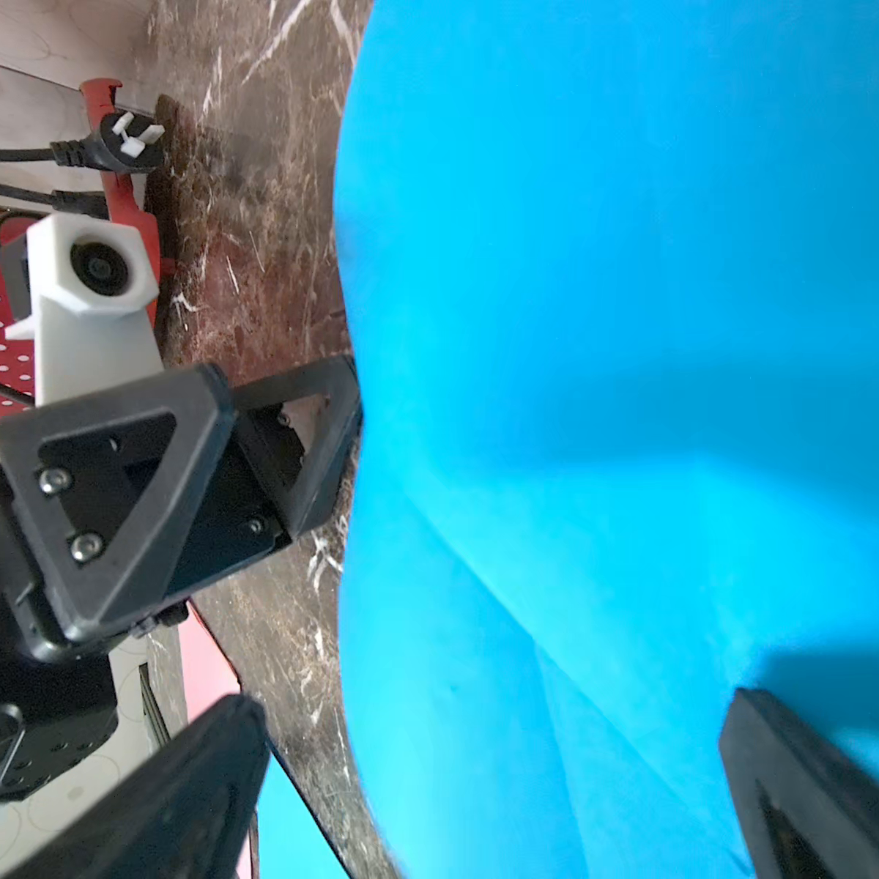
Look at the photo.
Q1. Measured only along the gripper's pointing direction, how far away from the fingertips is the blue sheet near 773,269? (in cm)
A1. 2.5

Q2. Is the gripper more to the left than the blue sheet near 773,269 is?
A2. Yes

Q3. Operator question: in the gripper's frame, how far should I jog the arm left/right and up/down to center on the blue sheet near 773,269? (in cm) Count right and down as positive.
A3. [4.7, -7.4]

